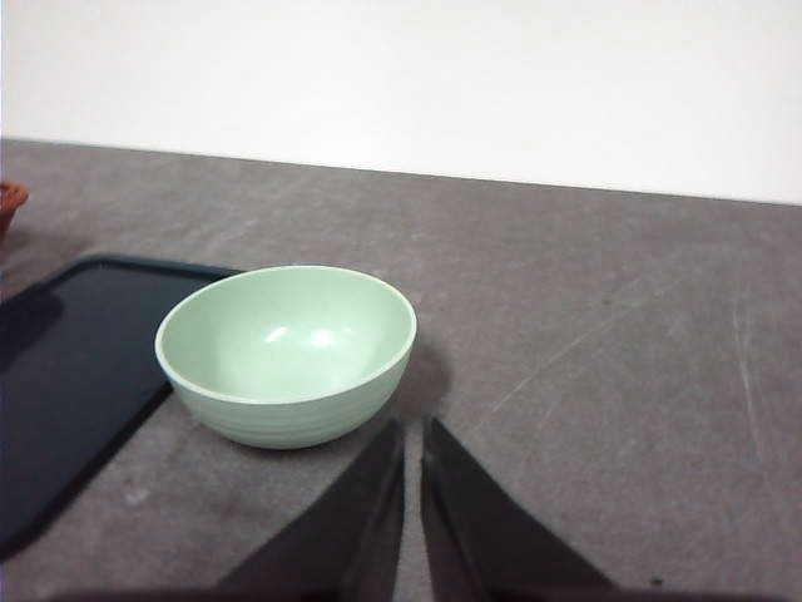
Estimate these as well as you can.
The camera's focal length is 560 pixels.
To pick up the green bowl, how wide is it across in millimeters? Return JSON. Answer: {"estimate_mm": 123}
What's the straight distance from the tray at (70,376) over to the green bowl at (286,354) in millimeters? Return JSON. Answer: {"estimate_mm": 127}
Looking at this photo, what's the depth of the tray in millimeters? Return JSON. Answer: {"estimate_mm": 345}
